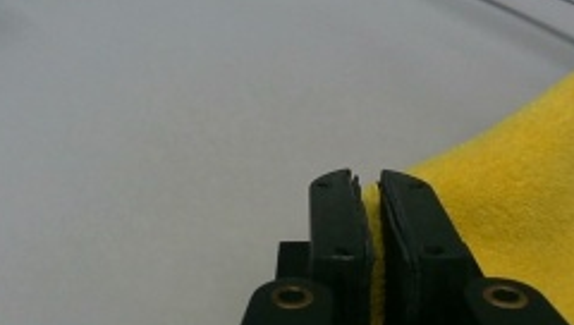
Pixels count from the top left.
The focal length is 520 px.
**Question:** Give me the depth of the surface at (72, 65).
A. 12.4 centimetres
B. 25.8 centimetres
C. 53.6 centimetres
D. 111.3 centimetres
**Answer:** B

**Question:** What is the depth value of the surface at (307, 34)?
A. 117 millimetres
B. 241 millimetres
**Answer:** B

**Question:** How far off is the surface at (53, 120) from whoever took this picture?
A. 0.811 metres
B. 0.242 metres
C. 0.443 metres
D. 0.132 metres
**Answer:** B

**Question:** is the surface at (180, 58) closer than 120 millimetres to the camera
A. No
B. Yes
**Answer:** A

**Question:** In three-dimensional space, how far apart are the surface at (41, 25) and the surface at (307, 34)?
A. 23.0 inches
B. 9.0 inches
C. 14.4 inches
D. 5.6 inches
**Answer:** D

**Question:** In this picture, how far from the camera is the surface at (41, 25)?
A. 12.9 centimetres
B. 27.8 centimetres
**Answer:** B

